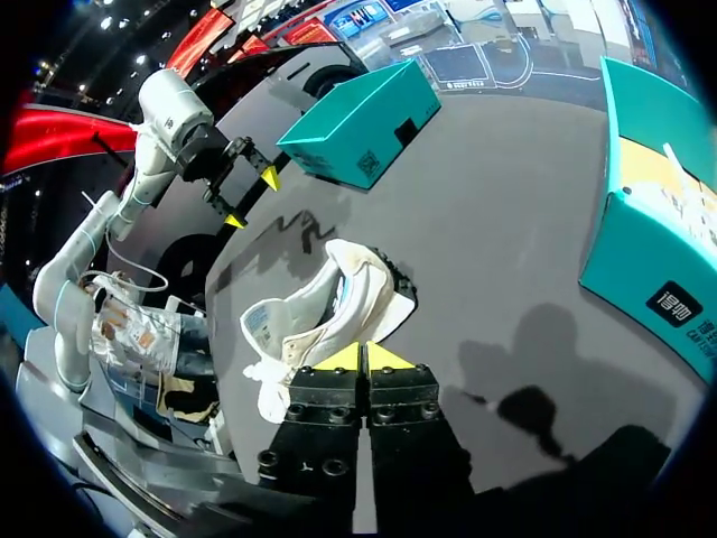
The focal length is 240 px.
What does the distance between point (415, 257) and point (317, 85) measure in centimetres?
279.3

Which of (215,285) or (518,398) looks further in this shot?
(215,285)

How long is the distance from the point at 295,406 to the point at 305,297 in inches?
8.70

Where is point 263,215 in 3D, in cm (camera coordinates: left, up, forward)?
(34.7, 14.8, 77.0)

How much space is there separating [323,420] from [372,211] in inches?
15.35

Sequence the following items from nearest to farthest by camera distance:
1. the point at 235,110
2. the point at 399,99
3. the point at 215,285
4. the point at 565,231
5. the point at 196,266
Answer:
the point at 565,231 → the point at 399,99 → the point at 215,285 → the point at 235,110 → the point at 196,266

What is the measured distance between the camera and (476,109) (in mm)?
396

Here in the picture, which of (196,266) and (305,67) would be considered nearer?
(305,67)

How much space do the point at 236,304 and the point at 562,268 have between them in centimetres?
69.7

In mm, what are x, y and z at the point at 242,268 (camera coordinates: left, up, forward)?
(374, -32, 669)

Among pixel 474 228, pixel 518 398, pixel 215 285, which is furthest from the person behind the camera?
pixel 215 285

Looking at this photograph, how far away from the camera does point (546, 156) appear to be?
0.837ft

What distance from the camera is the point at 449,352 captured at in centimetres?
23.3

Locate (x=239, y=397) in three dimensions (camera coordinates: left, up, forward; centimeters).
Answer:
(26.7, -29.9, 39.6)

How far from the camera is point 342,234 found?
447 millimetres

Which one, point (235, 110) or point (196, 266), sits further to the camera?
point (196, 266)

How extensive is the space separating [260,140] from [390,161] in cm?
233.5

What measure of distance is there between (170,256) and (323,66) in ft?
9.20

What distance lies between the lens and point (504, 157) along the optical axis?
304mm

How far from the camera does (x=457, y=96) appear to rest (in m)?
0.46

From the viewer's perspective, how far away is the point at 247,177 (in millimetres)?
2295

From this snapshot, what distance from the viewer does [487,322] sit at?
0.731 ft

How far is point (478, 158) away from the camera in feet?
1.10
